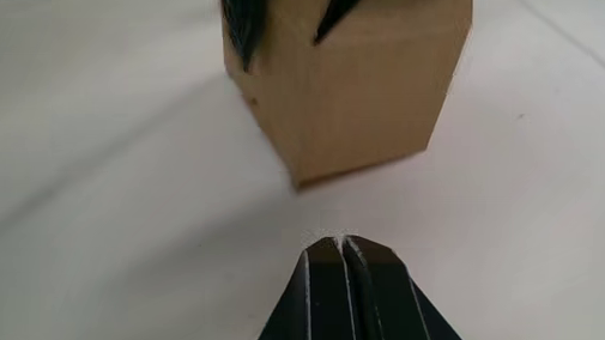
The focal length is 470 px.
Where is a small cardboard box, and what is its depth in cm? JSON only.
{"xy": [342, 60], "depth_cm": 16.3}
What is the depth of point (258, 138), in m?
0.219
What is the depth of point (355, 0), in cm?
14.8
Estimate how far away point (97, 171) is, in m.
0.203
